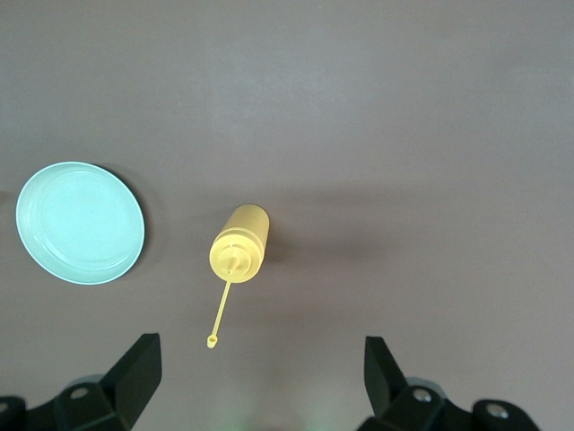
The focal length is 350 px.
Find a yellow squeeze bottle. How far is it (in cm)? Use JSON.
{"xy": [238, 249], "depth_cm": 39.6}
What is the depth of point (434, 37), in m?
0.499
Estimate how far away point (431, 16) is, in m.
0.492
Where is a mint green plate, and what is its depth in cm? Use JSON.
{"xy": [78, 215], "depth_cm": 55.4}
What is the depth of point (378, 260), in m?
0.580
